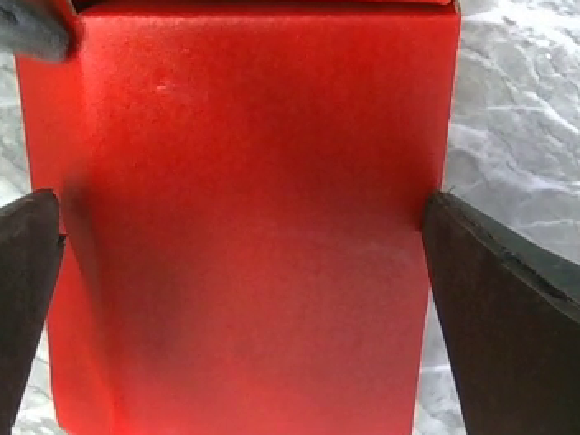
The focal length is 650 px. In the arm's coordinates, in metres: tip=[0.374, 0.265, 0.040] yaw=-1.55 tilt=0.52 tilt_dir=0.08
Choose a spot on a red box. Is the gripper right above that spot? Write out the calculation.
Red box: pixel (238, 130)
Going straight down, the gripper lands at: (239, 206)
Offset right in the picture ≈ 0.000 m
Offset up in the picture ≈ 0.019 m
Picture right, in the arm's axes = (cos(yaw), sin(yaw)) = (cos(-1.55), sin(-1.55)) = (0.021, -1.000)
Picture up, in the arm's axes = (-sin(yaw), cos(yaw)) = (1.000, 0.021)
Move = offset right × picture right + offset up × picture up = 0.000 × (0.021, -1.000) + 0.019 × (1.000, 0.021) = (0.019, 0.000) m
New position = tip + move = (0.374, 0.265) + (0.019, 0.000) = (0.393, 0.265) m
Length of the move = √(0.019² + 0.000²) = 0.019 m
Lined up (within 0.02 m)? 0.019 < 0.02, so yes
